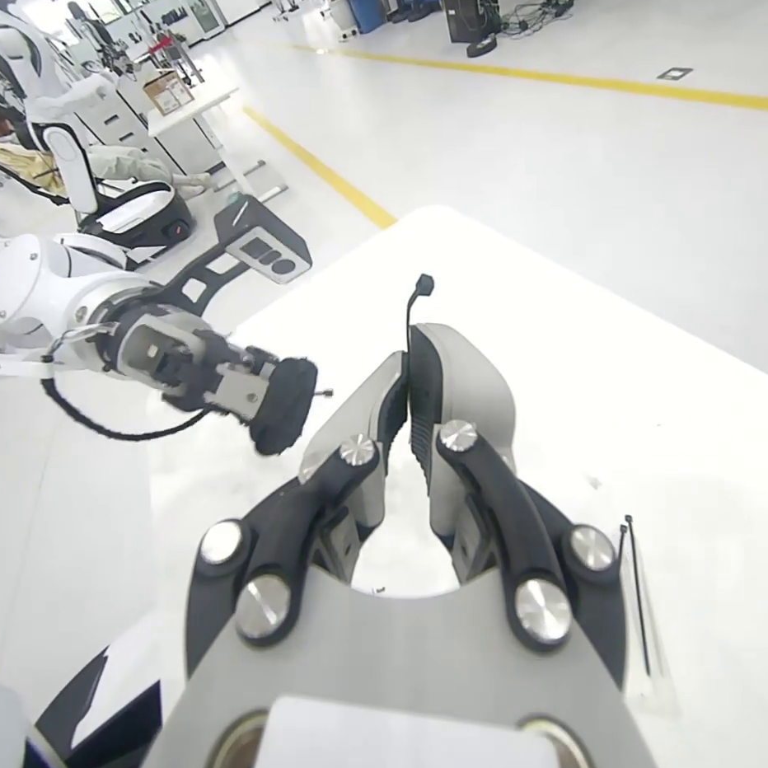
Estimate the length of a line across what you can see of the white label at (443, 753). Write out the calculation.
Actual span ≈ 3.7 cm
Opposite edges: (259, 753), (554, 753)
Span in pixels = 554 − 259 = 295 px
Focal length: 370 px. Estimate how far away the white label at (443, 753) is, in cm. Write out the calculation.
Depth = focal length × actual span / span in pixels = 370 × 3.7 / 295 = 4.6 cm
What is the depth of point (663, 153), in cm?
156.2
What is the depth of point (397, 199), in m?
2.053
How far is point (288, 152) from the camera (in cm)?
301.6
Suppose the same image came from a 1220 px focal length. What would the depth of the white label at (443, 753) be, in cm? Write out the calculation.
Depth = focal length × actual span / span in pixels = 1220 × 3.7 / 295 = 15.3 cm
